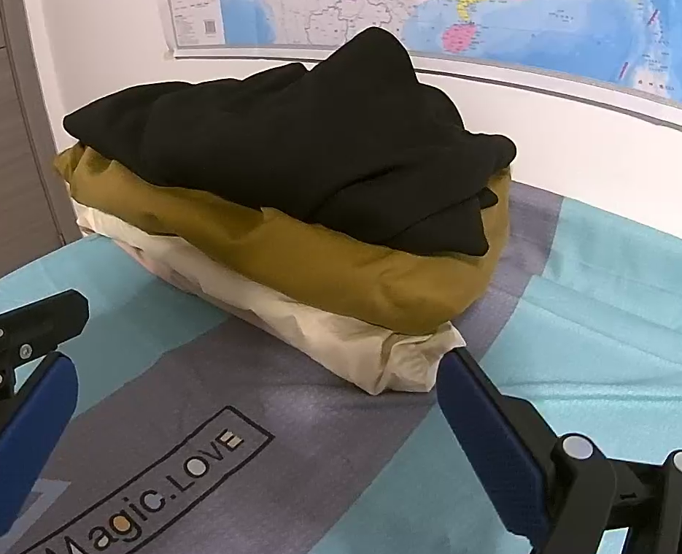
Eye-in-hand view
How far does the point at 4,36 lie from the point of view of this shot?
90.7 cm

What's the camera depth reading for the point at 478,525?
19.1 cm

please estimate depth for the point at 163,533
18.2 cm

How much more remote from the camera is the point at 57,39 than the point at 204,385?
66.7 cm

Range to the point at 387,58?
33.2 cm

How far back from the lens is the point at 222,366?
28.3 cm

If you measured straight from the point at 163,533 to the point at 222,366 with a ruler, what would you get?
12.2 cm

